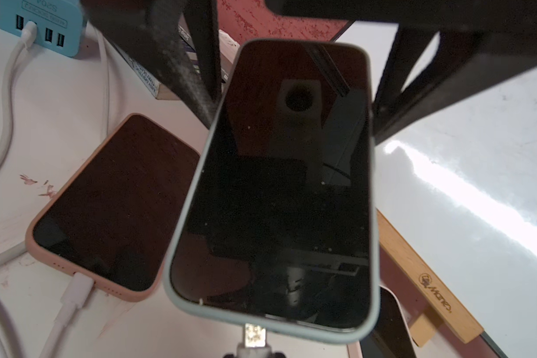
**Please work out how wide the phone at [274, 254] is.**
~6.8 centimeters.

